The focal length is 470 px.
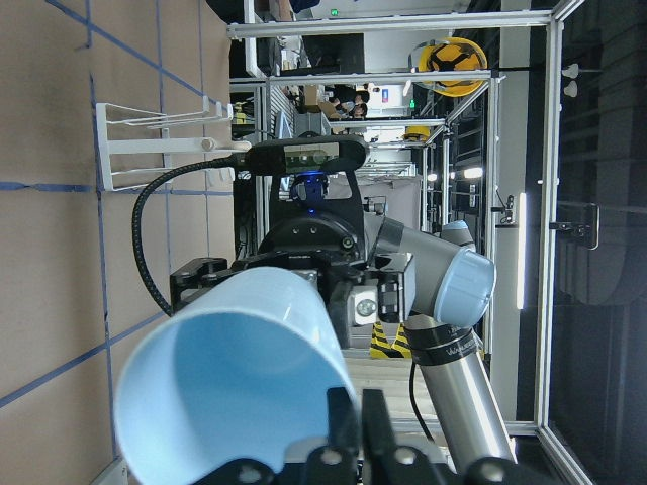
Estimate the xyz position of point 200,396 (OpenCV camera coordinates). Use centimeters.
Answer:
(-5.4, 6.6, 19.8)

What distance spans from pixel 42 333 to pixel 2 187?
0.616ft

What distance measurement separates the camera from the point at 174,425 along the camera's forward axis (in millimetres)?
180

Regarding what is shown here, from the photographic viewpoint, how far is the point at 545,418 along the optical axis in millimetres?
1347

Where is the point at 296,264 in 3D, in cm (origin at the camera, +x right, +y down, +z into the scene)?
(-1.9, 1.3, 28.1)

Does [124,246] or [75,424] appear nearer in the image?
[75,424]

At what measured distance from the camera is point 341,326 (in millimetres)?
203

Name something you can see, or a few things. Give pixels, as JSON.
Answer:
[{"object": "yellow hard hat", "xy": [450, 54]}]

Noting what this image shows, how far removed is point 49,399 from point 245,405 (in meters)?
0.516

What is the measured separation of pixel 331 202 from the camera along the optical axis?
338mm

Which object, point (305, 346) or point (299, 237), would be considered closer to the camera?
point (305, 346)

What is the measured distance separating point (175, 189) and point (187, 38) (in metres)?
0.350

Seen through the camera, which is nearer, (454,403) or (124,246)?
(454,403)

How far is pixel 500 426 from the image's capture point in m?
0.555

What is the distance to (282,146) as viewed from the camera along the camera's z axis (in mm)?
317

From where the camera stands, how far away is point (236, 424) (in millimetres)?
200

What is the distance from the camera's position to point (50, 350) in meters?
0.596

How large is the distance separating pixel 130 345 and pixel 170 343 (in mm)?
689
